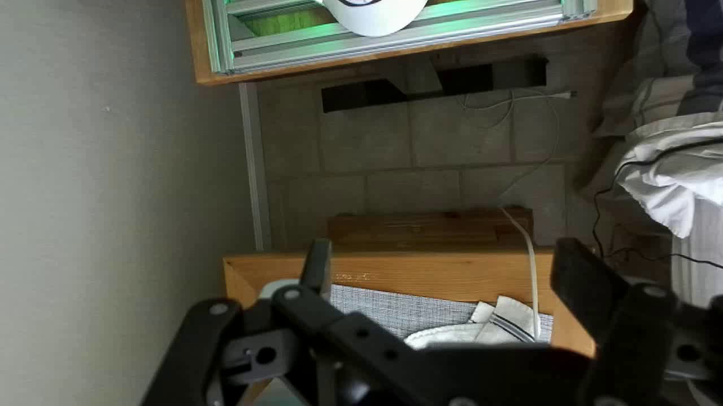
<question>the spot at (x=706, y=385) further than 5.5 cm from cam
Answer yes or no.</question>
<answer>Yes</answer>
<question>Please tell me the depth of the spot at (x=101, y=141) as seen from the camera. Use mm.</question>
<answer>About 903 mm</answer>
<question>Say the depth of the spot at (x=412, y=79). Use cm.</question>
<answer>About 121.1 cm</answer>
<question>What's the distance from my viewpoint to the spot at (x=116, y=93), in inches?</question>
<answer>About 37.2 in</answer>
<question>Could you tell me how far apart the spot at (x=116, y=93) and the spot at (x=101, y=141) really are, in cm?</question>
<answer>About 12.5 cm</answer>
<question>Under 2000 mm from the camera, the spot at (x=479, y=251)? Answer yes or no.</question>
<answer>Yes</answer>
